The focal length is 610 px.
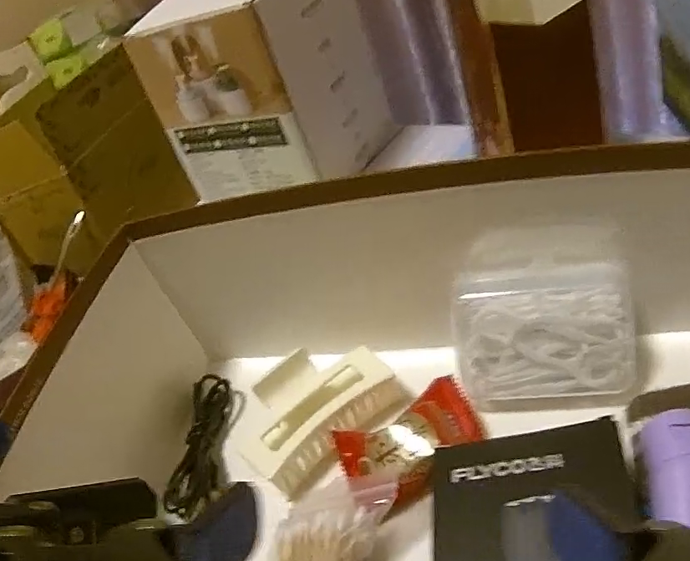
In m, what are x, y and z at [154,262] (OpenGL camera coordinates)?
(-0.110, 0.011, -0.350)

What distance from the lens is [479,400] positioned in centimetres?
29.9

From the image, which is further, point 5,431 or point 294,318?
point 294,318

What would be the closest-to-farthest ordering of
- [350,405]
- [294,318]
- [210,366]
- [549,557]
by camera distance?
[549,557] < [350,405] < [294,318] < [210,366]

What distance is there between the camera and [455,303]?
11.91 inches

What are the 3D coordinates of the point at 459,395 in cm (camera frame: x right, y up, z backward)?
(5.5, -5.5, -29.5)

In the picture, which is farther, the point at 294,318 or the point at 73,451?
the point at 294,318

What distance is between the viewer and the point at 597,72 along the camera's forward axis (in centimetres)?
34.3

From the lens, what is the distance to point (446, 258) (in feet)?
0.989

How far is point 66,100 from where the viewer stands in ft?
3.295

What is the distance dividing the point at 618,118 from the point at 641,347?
1142 mm

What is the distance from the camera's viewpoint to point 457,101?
1.391 m

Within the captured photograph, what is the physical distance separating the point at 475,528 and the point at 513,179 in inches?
5.79

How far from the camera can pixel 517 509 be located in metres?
0.214

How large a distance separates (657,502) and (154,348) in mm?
276

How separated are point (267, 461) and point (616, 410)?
0.565 feet

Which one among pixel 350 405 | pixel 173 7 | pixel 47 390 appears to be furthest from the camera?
pixel 173 7

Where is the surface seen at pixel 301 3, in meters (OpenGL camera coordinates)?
(-0.035, 0.202, -0.426)

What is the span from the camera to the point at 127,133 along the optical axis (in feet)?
3.755

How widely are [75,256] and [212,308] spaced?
0.841 metres

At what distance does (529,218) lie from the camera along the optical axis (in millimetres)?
275

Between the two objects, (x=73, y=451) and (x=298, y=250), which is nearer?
(x=73, y=451)

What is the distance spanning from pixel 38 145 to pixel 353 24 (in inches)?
28.58
